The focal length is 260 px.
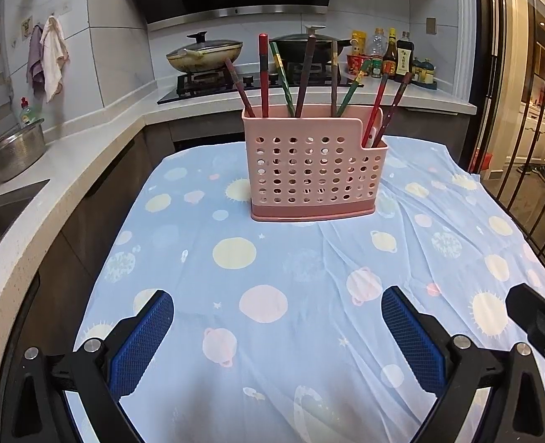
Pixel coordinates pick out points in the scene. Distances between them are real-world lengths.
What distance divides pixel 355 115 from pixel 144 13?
1.20 meters

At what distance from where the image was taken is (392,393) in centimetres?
17.0

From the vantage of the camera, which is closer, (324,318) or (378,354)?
(378,354)

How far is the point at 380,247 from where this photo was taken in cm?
30.6

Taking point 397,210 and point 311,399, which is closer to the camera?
point 311,399

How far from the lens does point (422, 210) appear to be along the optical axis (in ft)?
1.17

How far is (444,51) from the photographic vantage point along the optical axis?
820 millimetres

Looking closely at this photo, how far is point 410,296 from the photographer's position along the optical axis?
246mm

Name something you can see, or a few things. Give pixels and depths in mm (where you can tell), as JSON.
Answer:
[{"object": "blue planet-print cloth", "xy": [275, 269], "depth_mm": 289}, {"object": "pink perforated utensil holder", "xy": [312, 169], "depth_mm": 306}, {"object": "steel bowl", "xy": [17, 150]}]

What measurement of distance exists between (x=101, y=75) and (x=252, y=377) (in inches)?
36.71

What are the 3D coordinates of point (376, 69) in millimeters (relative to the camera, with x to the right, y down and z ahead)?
(517, -752, 1033)

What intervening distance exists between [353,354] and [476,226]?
0.31 m

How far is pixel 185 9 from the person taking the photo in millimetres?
832

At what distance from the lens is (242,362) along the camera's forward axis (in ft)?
0.68

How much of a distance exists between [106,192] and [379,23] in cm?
149.3

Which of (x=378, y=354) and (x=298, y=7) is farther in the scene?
(x=298, y=7)

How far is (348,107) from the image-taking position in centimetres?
31.2

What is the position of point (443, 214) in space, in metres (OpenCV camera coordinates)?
(0.274, -0.009, 0.346)
